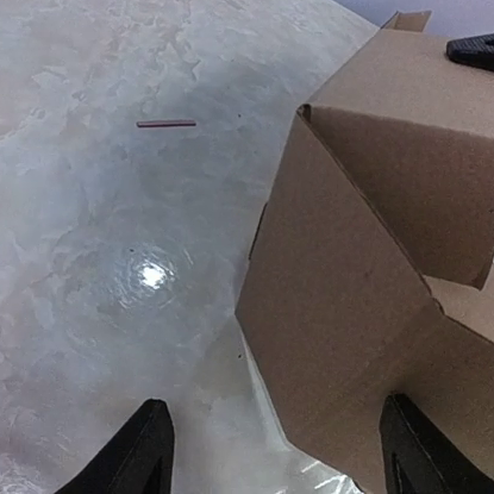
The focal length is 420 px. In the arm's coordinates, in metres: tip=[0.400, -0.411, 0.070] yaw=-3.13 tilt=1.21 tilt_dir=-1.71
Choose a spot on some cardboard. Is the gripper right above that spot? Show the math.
Cardboard: pixel (420, 130)
Spot straight below the gripper: (213, 450)
Error right in the image ≈ 0.019 m
Error up in the image ≈ 0.055 m
Image right, in the arm's axes = (cos(yaw), sin(yaw)) = (cos(-3.13), sin(-3.13)) = (-1.000, -0.012)
Image up, in the arm's axes = (-sin(yaw), cos(yaw)) = (0.012, -1.000)
Move = error right × image right + error up × image up = 0.019 × (-1.000, -0.012) + 0.055 × (0.012, -1.000) = (-0.018, -0.055) m
Goal = tip + move = (0.400, -0.411) + (-0.018, -0.055) = (0.382, -0.466) m
Distance to move = √((-0.018)² + (-0.055)²) = 0.058 m
Lined up (within 0.02 m)? 0.058 ≥ 0.02, so no
